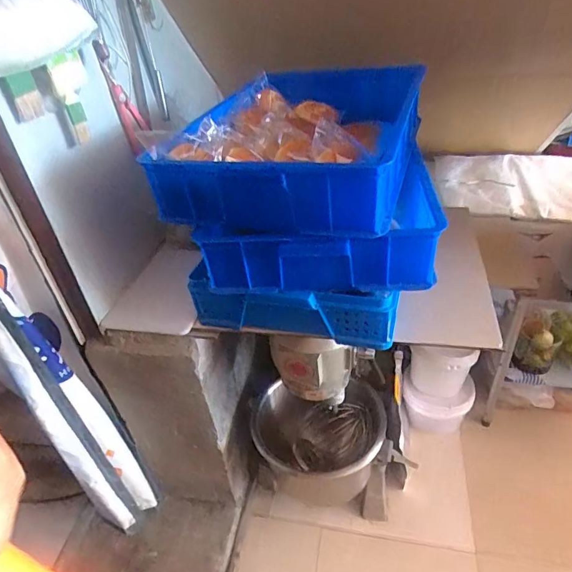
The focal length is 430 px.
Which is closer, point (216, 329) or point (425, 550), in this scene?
point (216, 329)

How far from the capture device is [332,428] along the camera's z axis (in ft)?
4.113

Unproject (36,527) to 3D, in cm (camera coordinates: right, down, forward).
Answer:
(-63.1, 61.2, 108.2)

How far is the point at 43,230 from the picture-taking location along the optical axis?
0.805 meters

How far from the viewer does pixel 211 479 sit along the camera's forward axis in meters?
1.227

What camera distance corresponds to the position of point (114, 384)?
1024 mm

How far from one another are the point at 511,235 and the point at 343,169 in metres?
1.121

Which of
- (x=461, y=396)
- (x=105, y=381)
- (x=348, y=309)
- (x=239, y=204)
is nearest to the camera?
(x=239, y=204)

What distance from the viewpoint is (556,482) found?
4.487ft

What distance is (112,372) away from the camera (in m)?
0.995

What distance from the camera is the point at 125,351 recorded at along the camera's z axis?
94.1 centimetres

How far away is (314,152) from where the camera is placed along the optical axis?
2.340ft

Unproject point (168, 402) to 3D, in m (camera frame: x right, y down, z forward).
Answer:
(-0.276, 0.275, 1.011)

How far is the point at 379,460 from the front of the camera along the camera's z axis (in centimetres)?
114.8

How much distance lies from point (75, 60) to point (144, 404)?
741 millimetres

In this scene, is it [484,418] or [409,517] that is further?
[484,418]

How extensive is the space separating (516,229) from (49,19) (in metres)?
1.418

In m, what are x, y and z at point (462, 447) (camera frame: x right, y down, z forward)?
(0.582, 0.533, 1.425)

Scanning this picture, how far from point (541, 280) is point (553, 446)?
58.3cm

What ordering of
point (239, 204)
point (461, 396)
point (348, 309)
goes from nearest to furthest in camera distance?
point (239, 204) → point (348, 309) → point (461, 396)

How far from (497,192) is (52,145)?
1478 mm

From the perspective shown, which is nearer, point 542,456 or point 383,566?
point 383,566

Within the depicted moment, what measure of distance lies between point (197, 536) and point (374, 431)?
592mm
